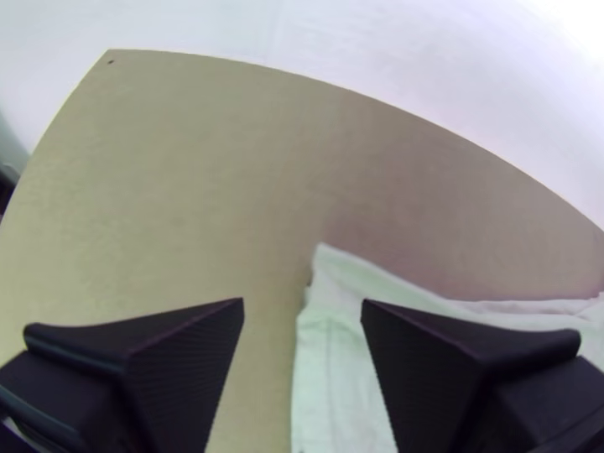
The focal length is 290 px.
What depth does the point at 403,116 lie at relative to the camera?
0.981 ft

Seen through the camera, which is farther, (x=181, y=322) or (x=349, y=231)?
(x=349, y=231)

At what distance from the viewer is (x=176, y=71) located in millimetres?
253

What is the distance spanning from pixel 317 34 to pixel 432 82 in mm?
141

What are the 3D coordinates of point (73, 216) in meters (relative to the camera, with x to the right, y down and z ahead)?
(-0.186, -0.009, 0.182)

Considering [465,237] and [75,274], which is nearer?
[75,274]

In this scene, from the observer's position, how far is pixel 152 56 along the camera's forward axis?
0.837 feet

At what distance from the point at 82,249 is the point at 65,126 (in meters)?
0.140

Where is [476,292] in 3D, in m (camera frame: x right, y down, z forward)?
(0.171, 0.064, 0.242)

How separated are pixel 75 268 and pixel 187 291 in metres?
0.095

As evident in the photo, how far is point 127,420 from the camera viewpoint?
0.121ft

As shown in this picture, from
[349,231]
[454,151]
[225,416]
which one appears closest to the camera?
[225,416]

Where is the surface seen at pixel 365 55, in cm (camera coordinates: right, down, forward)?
(6.8, -18.5, 26.9)

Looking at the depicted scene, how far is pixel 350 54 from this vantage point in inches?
10.67

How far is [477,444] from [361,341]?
17.2 cm

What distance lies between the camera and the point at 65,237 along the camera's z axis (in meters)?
0.175

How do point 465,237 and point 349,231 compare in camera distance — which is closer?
point 349,231

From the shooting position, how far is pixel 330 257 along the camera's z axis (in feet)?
0.723

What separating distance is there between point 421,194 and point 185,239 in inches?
8.45

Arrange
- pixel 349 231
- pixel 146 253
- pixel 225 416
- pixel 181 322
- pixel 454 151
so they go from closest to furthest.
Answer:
1. pixel 181 322
2. pixel 225 416
3. pixel 146 253
4. pixel 349 231
5. pixel 454 151

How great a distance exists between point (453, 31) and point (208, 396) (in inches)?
13.37

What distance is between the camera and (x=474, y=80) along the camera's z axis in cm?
26.1

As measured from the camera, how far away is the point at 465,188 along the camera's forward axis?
28.5 cm
